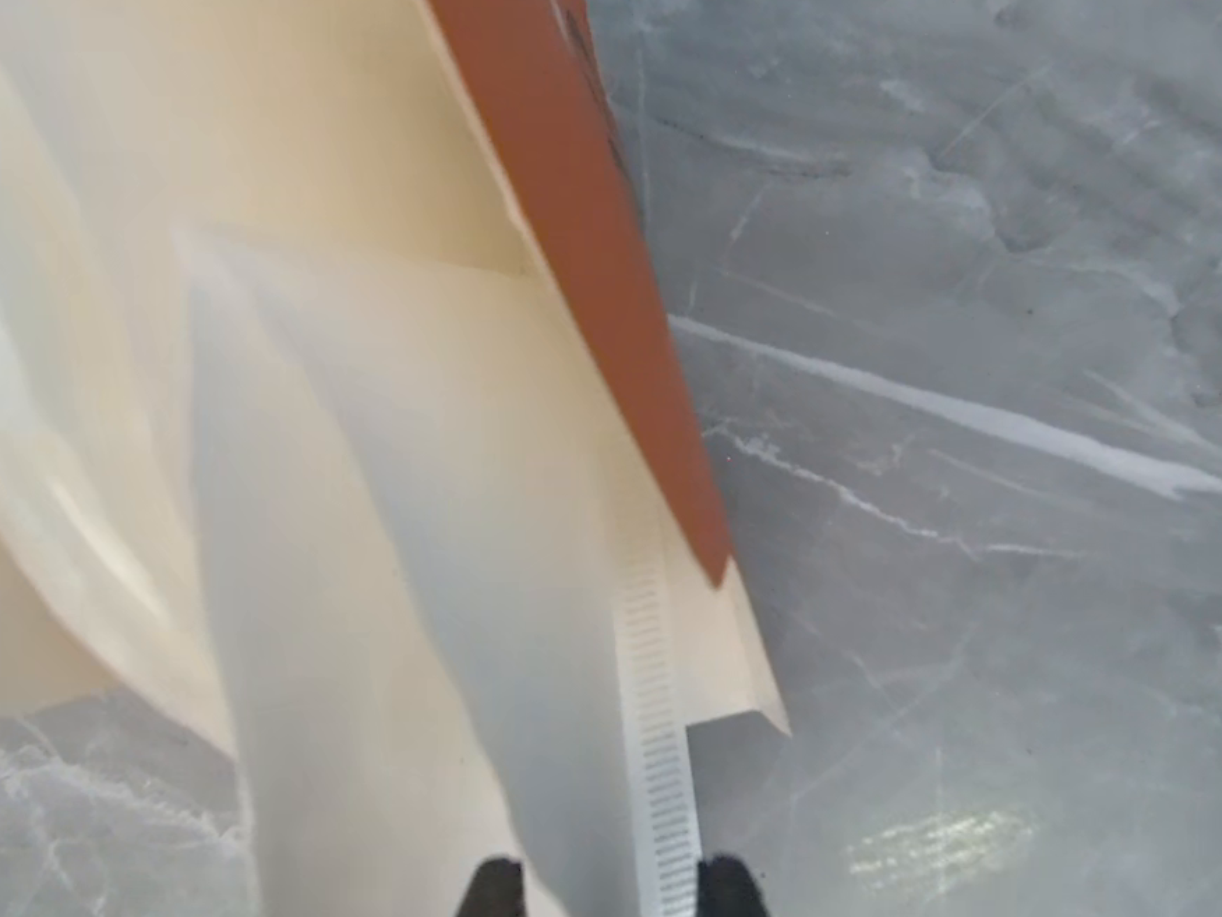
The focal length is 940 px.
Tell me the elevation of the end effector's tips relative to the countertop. Approximately 73 mm.
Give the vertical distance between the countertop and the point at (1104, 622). Approximately 0 mm.
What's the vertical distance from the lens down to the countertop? Approximately 172 mm.
